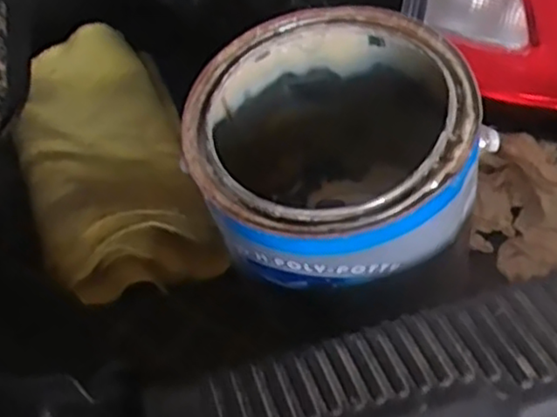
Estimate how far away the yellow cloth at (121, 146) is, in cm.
53.2
